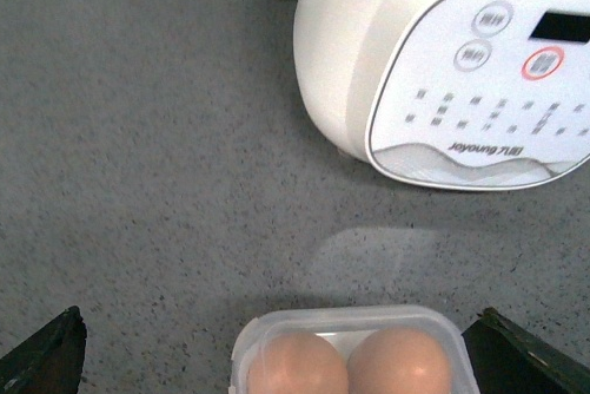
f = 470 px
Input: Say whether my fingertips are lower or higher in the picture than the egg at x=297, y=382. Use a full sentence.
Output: The fingertips are higher in the picture.
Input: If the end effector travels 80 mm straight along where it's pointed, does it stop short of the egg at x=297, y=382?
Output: No
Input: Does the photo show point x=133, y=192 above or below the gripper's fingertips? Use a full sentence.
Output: In the photo, point x=133, y=192 is above the gripper's fingertips.
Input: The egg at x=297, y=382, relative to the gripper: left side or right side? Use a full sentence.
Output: To bring the tool in line with the egg at x=297, y=382, nudge it right.
